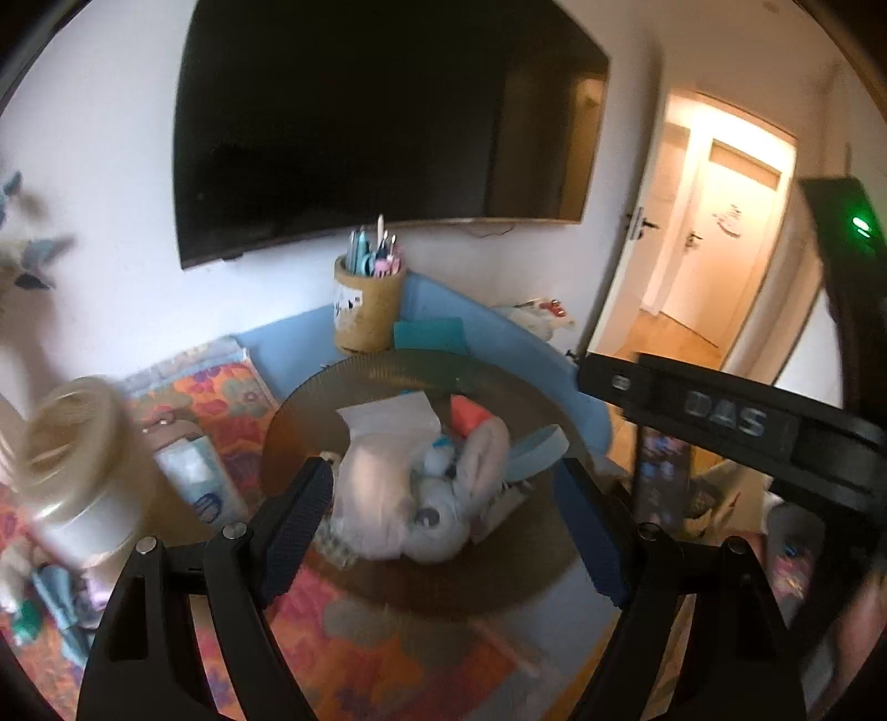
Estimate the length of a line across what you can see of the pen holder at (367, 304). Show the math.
Real size ~ 8.7 cm
Opposite edges: (333, 303), (399, 313)
Apparent size = sqrt((399 - 333)**2 + (313 - 303)**2) = 67 px
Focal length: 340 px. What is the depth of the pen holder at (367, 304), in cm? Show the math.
Depth = focal length * real size / apparent size = 340 * 8.7 / 67 = 44.1 cm
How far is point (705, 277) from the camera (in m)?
2.59
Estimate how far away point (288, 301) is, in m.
0.50
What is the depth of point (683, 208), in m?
2.31
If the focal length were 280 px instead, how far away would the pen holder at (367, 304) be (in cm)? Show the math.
Depth = focal length * real size / apparent size = 280 * 8.7 / 67 = 36.4 cm
